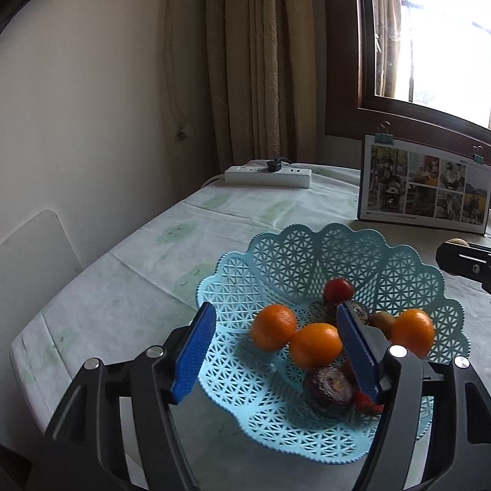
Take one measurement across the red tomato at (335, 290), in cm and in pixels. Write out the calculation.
Actual span ≈ 2.9 cm
Edges: (323, 290), (354, 290)
Apparent span = 354 - 323 = 31 px
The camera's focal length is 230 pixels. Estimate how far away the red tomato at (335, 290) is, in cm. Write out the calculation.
Depth = focal length × actual span / apparent span = 230 × 2.9 / 31 = 21.5 cm
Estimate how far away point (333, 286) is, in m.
0.213
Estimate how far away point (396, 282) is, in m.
0.209
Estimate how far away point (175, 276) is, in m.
0.261
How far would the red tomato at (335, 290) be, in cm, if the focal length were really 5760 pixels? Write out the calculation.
Depth = focal length × actual span / apparent span = 5760 × 2.9 / 31 = 538.8 cm
